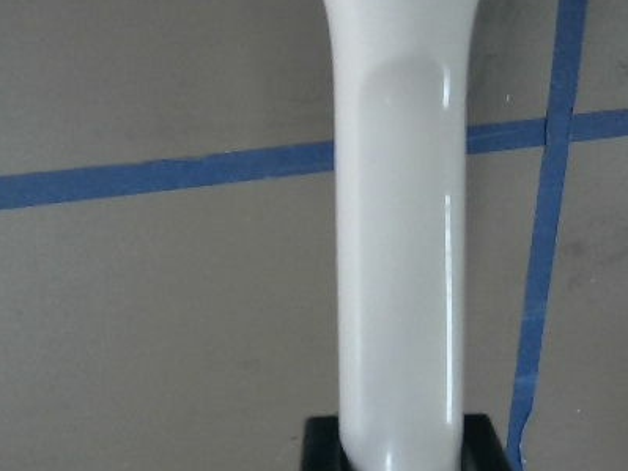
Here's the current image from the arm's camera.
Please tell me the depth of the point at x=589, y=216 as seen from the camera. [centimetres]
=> 25.9
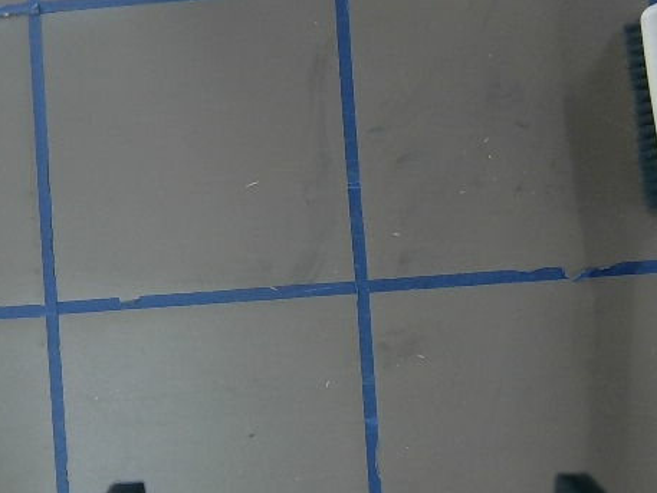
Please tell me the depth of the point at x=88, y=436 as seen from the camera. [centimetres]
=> 51.7
